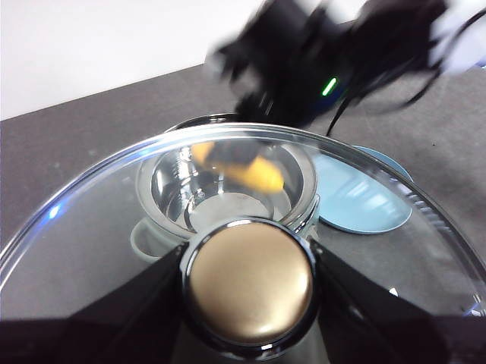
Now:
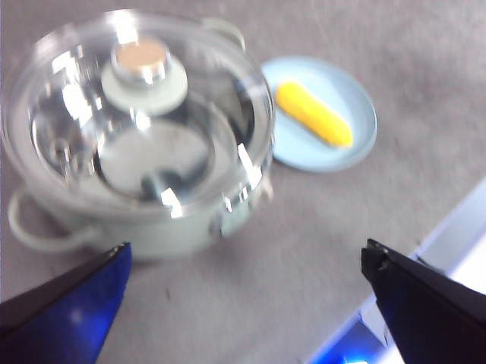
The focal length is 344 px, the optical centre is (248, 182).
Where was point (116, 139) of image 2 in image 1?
[201, 201]
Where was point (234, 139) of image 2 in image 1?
[290, 202]
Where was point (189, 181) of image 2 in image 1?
hidden
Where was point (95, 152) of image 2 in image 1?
[186, 210]
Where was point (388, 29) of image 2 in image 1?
[427, 125]
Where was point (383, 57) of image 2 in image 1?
[423, 146]
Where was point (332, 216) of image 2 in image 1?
[377, 273]
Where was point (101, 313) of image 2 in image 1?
on the gripper
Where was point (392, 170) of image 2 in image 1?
hidden
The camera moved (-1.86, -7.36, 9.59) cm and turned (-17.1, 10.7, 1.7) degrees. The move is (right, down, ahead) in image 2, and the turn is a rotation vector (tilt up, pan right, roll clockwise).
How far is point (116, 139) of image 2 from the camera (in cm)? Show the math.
Match in image 1: (201, 201)
Lens distortion: small
Corrected for the turn = (201, 201) rotated by (17.1, -10.7, -1.7) degrees = (129, 97)
Parallax in y = 97 − 139 = -42 px
Pixels from centre = 97 − 182 = -85 px
Depth = (focal length × move down − pixels from centre × move ahead) / parallax = (344 × (-7.36) − (-85) × 9.59) / (-42) = (-2531.84 − (-815.15)) / (-42) = -1716.69 / (-42) = 40.9 cm
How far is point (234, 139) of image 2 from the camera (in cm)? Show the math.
Match in image 1: (290, 202)
Lens distortion: small
Corrected for the turn = (290, 202) rotated by (17.1, -10.7, -1.7) degrees = (224, 97)
Parallax in y = 97 − 139 = -42 px
Pixels from centre = 97 − 182 = -85 px
Depth = (focal length × move down − pixels from centre × move ahead) / parallax = (344 × (-7.36) − (-85) × 9.59) / (-42) = (-2531.84 − (-815.15)) / (-42) = -1716.69 / (-42) = 40.9 cm
